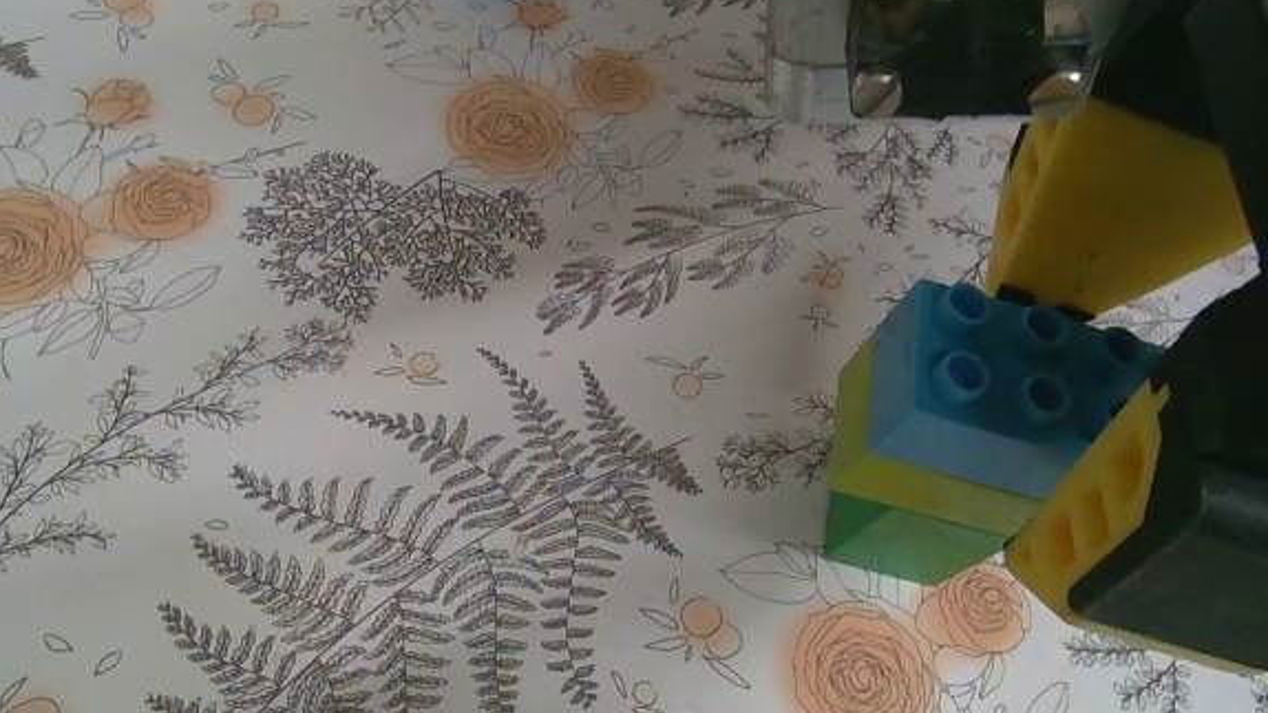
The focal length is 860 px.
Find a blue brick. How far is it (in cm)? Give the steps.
Position in the image: (990, 394)
Endpoints: (979, 481), (1028, 307)
Span in pixels = √((1028 - 979)² + (481 - 307)²) = 181 px
Real span ≈ 3.5 cm
Distance = focal length · real span / span in pixels = 860 · 3.5 / 181 = 16.6 cm
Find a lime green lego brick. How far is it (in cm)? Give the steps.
Position in the image: (873, 537)
Endpoints: (828, 524), (975, 563)
Span in pixels = √((975 - 828)² + (563 - 524)²) = 152 px
Real span ≈ 3.5 cm
Distance = focal length · real span / span in pixels = 860 · 3.5 / 152 = 19.8 cm
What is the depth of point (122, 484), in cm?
21.0
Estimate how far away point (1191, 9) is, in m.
0.136
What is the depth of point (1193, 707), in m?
0.227
